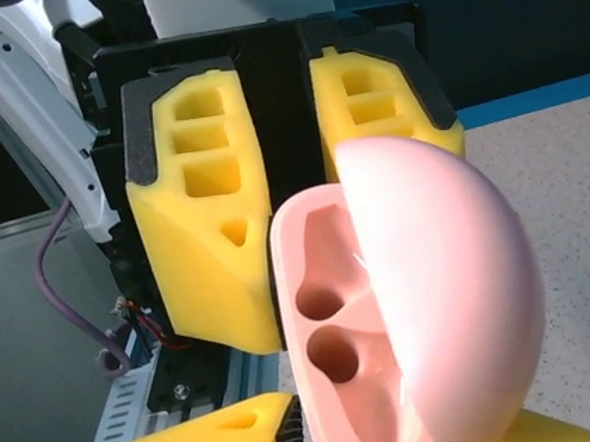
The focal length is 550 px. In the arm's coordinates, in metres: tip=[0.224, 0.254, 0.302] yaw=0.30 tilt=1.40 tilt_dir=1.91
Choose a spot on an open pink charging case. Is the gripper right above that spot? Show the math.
Open pink charging case: at (401, 295)
Spot straight below the gripper: (368, 420)
Offset right in the picture ≈ 0.013 m
Offset up in the picture ≈ -0.010 m (measured parallel to the ground, though from here the point appears above the landing spot)
Picture right, in the arm's axes = (cos(yaw), sin(yaw)) = (cos(0.30), sin(0.30)) = (0.955, 0.296)
Picture up, in the arm's axes = (-sin(yaw), cos(yaw)) = (-0.296, 0.955)
Move = offset right × picture right + offset up × picture up = 0.013 × (0.955, 0.296) + (-0.010) × (-0.296, 0.955) = (0.015, -0.006) m
New position = tip + move = (0.224, 0.254) + (0.015, -0.006) = (0.239, 0.248) m
Distance to move = √(0.015² + (-0.006)²) = 0.016 m
Lined up (within 0.02 m)? 0.016 < 0.02, so yes
